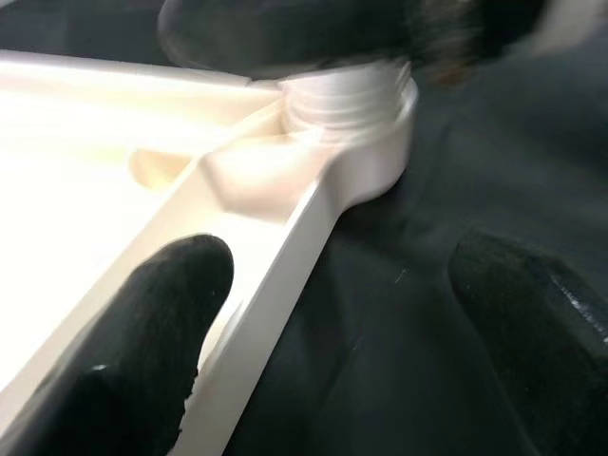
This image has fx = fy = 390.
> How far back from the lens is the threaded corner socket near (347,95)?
13.7 centimeters
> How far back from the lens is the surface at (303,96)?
14.1 centimeters
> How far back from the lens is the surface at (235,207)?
17.0 centimeters
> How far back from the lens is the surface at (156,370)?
6.2 centimeters
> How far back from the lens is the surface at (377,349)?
12.7 centimeters
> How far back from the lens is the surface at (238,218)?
17.0 centimeters
